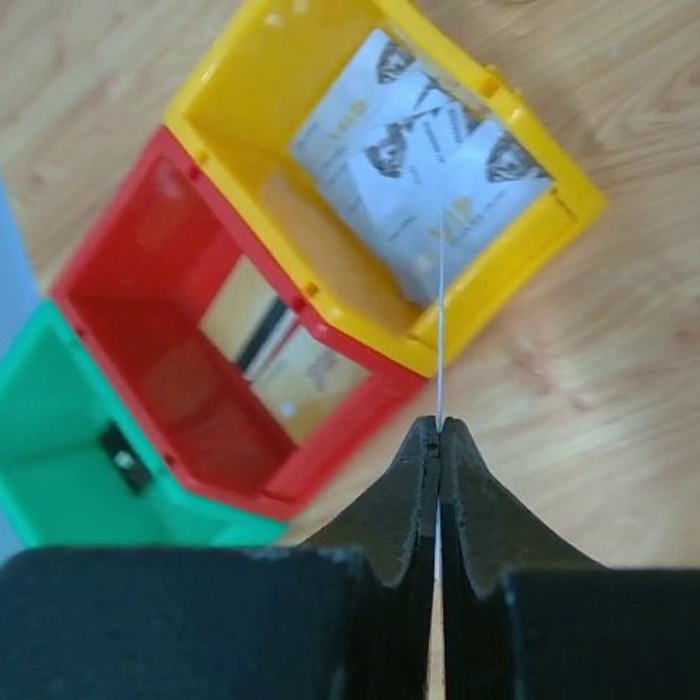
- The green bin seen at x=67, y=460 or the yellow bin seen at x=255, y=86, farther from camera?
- The green bin.
